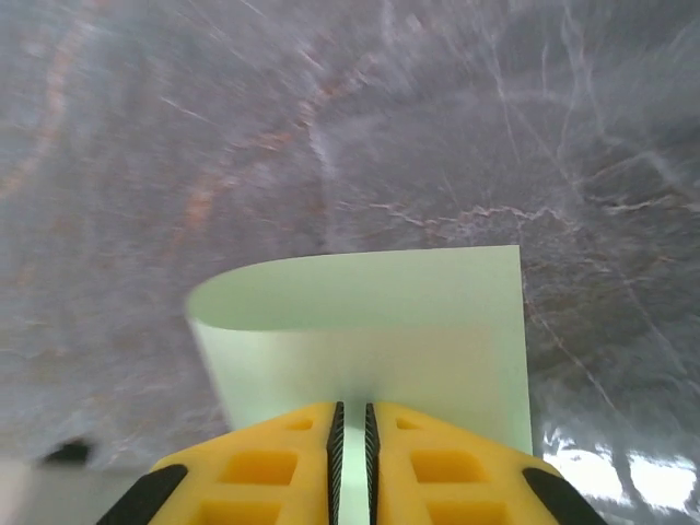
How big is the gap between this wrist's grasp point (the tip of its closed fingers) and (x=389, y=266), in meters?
0.042

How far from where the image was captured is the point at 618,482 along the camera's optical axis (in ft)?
0.321

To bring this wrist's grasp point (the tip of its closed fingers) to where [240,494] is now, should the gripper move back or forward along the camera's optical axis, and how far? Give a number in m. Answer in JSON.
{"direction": "back", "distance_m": 0.036}

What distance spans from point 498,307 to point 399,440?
1.78 inches

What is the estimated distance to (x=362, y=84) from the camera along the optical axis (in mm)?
117

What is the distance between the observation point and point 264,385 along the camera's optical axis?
0.337 ft

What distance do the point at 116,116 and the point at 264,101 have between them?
86mm

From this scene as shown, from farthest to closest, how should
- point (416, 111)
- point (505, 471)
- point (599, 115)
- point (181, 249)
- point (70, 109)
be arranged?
point (70, 109) > point (181, 249) > point (416, 111) > point (599, 115) > point (505, 471)

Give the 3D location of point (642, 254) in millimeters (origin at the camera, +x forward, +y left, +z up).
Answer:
(88, -60, 1)

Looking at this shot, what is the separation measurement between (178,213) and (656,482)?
16.9cm

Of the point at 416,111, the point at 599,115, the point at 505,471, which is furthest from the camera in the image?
the point at 416,111

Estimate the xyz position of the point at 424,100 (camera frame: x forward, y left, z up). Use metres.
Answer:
(0.108, -0.018, 0.040)

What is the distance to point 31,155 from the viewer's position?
228mm

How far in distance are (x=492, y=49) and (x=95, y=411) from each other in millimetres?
258

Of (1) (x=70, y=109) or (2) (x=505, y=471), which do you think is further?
(1) (x=70, y=109)

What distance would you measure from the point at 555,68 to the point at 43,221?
257 mm

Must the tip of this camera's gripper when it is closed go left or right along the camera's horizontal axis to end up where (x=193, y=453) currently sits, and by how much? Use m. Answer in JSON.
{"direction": "left", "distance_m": 0.026}

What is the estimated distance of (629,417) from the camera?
0.310 feet

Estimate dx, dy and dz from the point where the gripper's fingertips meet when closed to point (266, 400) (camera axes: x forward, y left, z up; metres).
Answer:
(0.011, 0.022, 0.001)

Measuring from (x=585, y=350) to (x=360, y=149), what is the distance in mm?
76

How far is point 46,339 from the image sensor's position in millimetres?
254

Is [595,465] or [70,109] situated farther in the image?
[70,109]

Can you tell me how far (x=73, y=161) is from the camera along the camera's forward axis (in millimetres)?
205

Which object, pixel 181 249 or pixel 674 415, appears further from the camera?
pixel 181 249

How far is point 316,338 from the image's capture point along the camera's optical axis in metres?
0.093

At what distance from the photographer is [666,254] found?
0.283 feet

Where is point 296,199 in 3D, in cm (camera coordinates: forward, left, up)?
(13.5, 1.8, 1.9)
